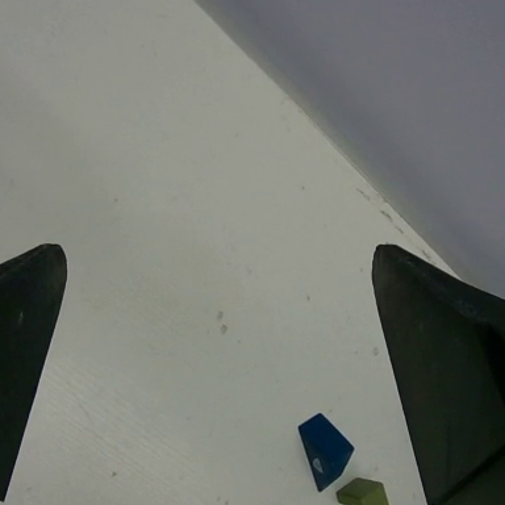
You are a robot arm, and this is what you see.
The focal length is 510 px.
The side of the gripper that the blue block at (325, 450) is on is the right.
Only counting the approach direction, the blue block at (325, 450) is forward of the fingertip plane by 43 mm.
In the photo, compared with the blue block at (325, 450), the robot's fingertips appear higher.
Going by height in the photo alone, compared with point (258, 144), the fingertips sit lower.
